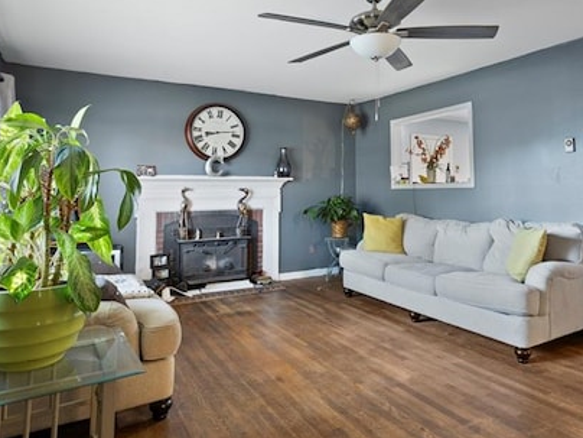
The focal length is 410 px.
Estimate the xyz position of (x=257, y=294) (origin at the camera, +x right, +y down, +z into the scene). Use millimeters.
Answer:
(-361, 880, 5018)

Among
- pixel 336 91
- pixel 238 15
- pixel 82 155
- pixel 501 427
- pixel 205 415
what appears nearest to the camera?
pixel 82 155

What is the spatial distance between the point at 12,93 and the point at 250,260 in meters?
2.98

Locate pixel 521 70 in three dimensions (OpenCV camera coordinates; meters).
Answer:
(2.21, -1.43, 3.59)

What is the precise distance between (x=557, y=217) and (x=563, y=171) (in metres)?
0.41

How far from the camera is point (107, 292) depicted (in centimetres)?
242

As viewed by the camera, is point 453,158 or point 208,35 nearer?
point 208,35

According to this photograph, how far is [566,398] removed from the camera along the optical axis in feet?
6.94

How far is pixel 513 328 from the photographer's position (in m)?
2.68

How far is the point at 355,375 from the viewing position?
263cm

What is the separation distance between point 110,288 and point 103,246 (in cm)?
84

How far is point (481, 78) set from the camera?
4.03 m

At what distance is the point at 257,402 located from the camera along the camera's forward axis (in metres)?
2.38

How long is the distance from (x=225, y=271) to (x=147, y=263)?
89 centimetres

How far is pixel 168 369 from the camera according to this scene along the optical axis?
7.60 ft

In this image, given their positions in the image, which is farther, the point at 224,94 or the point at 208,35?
the point at 224,94

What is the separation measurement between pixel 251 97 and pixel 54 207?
424cm

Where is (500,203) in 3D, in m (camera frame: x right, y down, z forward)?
(2.12, -0.16, 3.88)

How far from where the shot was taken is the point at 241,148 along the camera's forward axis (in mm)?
5494

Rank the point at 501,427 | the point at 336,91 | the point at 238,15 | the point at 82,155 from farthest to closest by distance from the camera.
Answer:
the point at 336,91, the point at 238,15, the point at 501,427, the point at 82,155

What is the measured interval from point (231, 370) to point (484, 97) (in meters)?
3.50

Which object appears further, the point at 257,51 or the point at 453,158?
the point at 453,158

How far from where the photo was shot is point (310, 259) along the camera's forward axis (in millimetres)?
5927
